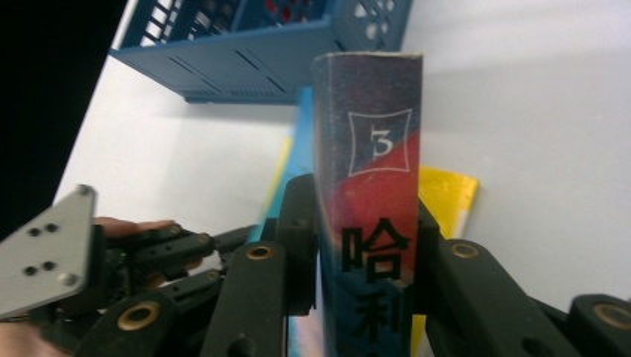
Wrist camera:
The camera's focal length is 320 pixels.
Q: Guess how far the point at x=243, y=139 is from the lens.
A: 322 mm
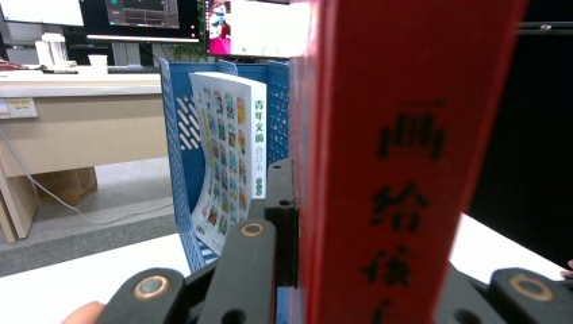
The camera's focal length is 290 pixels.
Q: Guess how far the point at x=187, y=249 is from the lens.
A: 409 mm
